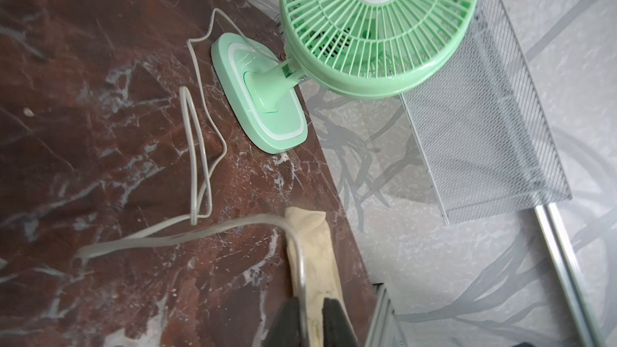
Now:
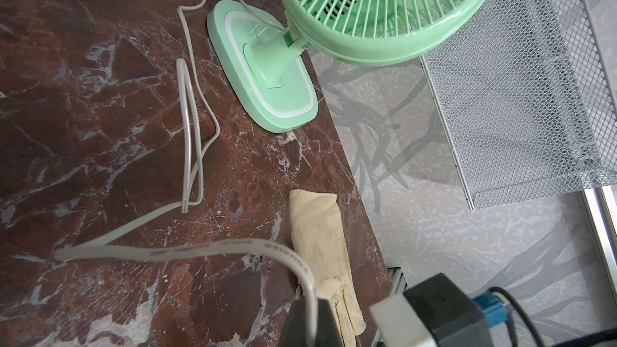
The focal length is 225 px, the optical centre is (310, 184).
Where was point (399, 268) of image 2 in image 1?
[382, 284]
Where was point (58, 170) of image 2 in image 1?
[78, 185]
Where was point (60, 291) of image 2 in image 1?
[77, 304]
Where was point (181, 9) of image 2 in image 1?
[190, 41]
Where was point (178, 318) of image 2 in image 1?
[185, 332]
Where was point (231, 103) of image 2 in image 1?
[232, 125]
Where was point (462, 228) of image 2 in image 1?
[438, 243]
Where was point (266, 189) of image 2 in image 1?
[264, 206]
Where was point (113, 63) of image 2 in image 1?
[129, 86]
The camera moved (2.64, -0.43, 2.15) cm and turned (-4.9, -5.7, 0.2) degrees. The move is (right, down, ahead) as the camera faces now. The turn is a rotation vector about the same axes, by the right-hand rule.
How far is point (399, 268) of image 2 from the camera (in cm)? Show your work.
In image 1: (382, 284)
Lens distortion: small
Without the rotation = (382, 284) rotated by (4.9, 5.7, -0.2) degrees = (405, 265)
Shift in x = 405 - 399 = 6 px, too small to triangulate
Estimated depth: about 60.5 cm
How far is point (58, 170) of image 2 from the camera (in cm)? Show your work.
In image 1: (78, 185)
Lens distortion: small
Without the rotation = (78, 185) rotated by (4.9, 5.7, -0.2) degrees = (119, 167)
Shift in x = 119 - 58 = 61 px
Pixels from centre = 119 - 310 = -191 px
Depth = (focal length * move right - pixels from centre * move ahead) / shift = (225 * 2.64 - (-191) * 2.15) / 61 = (594 - (-410.65)) / 61 = 1004.65 / 61 = 16.5 cm
